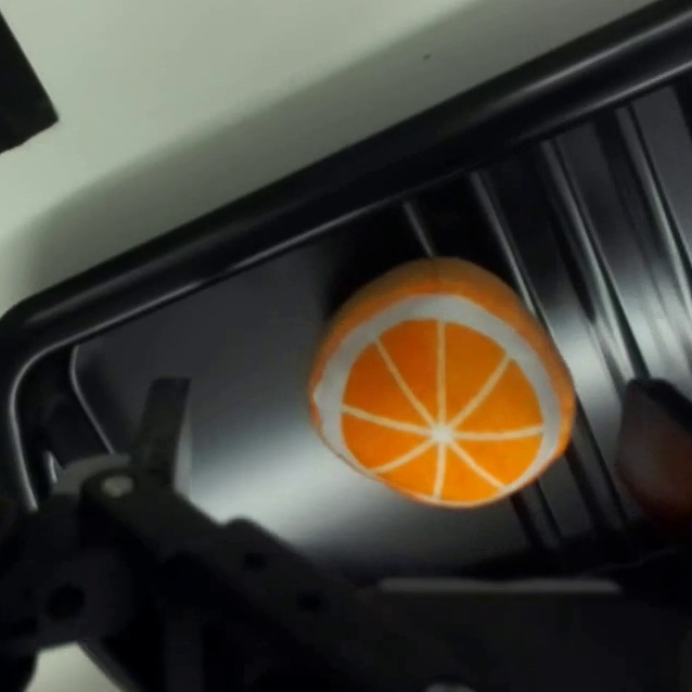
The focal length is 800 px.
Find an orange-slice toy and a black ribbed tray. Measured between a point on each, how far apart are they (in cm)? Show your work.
Orange-slice toy: pixel (446, 383), depth ≈ 16.6 cm
Black ribbed tray: pixel (245, 257), depth ≈ 17.9 cm
Gap in the image plane ≈ 5.0 cm
Depth gap = 17.9 − 16.6 = 1.3 cm
Straight-line distance = √(gap in the image plane² + depth gap²) = √(5.0² + 1.3²) = 5.2 cm
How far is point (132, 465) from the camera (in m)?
0.121
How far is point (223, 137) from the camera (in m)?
0.200
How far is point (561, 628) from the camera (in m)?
0.090
